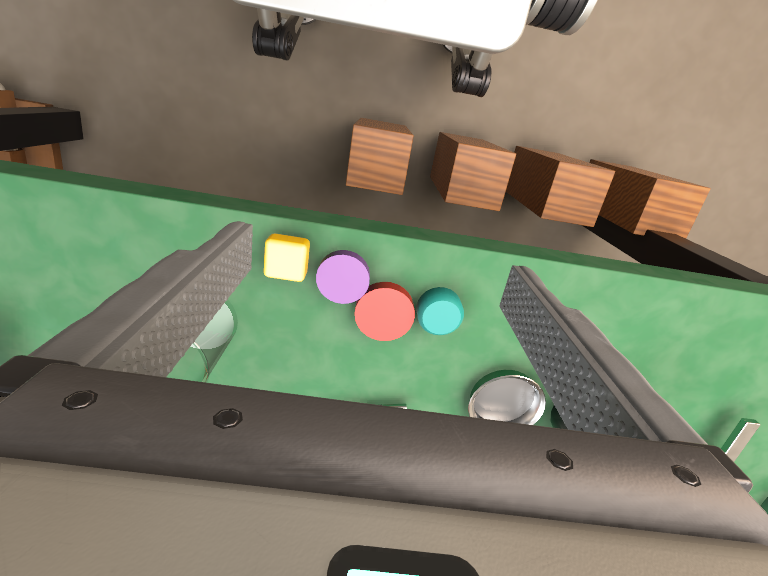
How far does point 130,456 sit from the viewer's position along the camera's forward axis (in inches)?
2.36

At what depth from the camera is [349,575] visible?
0.049 meters

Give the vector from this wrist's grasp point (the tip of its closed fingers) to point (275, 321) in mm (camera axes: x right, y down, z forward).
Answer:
(-131, 52, 295)

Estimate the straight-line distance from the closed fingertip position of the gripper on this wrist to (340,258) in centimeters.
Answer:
24.9

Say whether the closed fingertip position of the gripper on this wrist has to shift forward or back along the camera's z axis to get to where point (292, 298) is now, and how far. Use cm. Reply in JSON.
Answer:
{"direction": "forward", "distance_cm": 28.2}

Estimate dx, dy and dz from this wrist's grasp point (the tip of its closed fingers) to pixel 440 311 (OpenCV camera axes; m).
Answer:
(0.066, 0.037, 0.261)

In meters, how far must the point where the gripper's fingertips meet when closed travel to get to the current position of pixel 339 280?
0.260

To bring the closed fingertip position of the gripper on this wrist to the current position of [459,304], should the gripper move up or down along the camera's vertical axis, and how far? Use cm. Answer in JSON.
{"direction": "down", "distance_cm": 3.0}

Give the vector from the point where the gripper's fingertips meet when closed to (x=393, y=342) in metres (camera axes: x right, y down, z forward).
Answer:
(0.013, 0.079, 0.308)

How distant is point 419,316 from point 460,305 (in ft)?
0.159

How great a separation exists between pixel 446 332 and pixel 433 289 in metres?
0.052

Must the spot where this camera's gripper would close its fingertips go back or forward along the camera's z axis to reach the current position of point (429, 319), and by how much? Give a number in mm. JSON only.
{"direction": "forward", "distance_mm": 265}

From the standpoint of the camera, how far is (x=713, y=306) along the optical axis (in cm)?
49.7

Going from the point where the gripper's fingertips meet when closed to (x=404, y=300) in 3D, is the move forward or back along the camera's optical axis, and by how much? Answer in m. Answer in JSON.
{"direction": "forward", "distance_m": 0.264}

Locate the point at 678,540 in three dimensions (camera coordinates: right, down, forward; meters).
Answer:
(0.044, 0.038, 0.062)

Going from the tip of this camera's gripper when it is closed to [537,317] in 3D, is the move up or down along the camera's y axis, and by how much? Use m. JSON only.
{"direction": "down", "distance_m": 0.023}

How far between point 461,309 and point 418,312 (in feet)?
0.161

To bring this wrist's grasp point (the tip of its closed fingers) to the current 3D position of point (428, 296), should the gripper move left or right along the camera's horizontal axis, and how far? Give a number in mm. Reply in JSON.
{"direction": "right", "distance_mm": 52}

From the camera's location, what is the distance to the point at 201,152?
1.107 meters

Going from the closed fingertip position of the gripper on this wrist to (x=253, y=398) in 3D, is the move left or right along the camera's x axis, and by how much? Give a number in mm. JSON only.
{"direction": "left", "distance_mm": 22}
